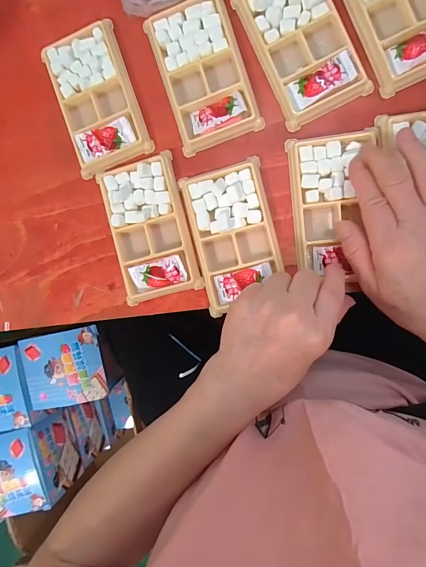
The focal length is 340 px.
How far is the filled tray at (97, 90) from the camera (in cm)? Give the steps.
Endpoints: (72, 33), (118, 165)
Physical size ≈ 13.9 cm
Apparent size = sqrt((118 - 72)^2 + (165 - 33)^2) = 140 px
Depth = focal length * physical size / apparent size = 340 * 13.9 / 140 = 33.8 cm
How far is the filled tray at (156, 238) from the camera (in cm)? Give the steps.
Endpoints: (134, 162), (167, 295)
Physical size ≈ 13.5 cm
Apparent size = sqrt((167 - 134)^2 + (295 - 162)^2) = 137 px
Depth = focal length * physical size / apparent size = 340 * 13.5 / 137 = 33.5 cm
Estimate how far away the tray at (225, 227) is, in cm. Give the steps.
Endpoints: (184, 178), (219, 317)
Physical size ≈ 13.7 cm
Apparent size = sqrt((219 - 184)^2 + (317 - 178)^2) = 143 px
Depth = focal length * physical size / apparent size = 340 * 13.7 / 143 = 32.6 cm
